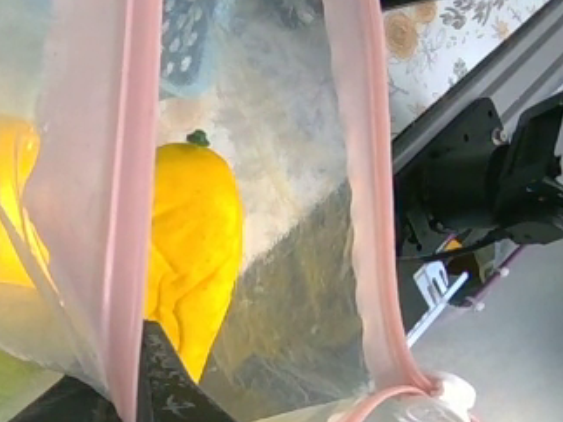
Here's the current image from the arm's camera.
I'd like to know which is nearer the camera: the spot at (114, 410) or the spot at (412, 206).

spot at (114, 410)

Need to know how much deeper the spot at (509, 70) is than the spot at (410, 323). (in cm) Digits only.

10.6

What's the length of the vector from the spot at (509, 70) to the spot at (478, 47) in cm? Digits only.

4.6

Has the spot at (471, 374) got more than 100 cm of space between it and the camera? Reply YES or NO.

NO

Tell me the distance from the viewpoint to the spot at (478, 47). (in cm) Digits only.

69.6

